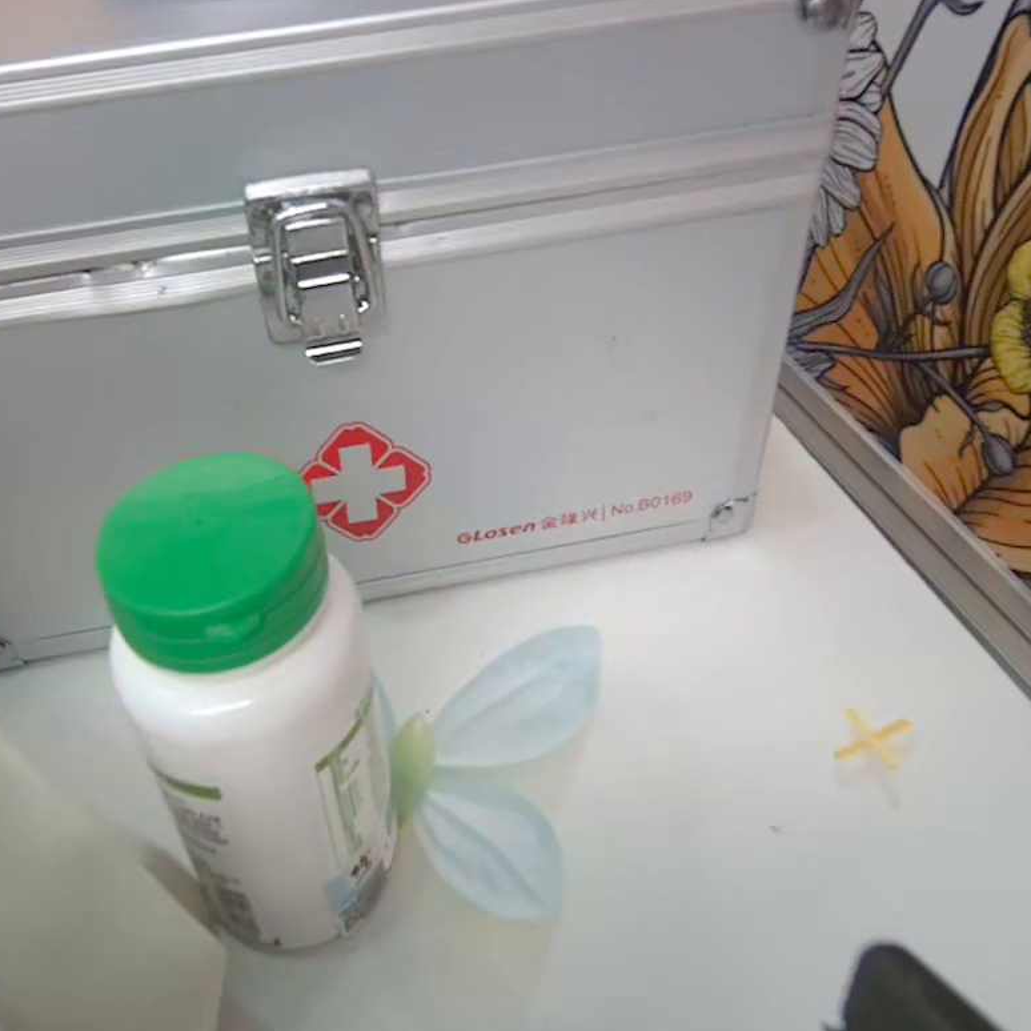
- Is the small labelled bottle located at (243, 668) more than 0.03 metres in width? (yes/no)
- Yes
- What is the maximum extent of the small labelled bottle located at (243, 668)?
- Approx. 0.11 metres
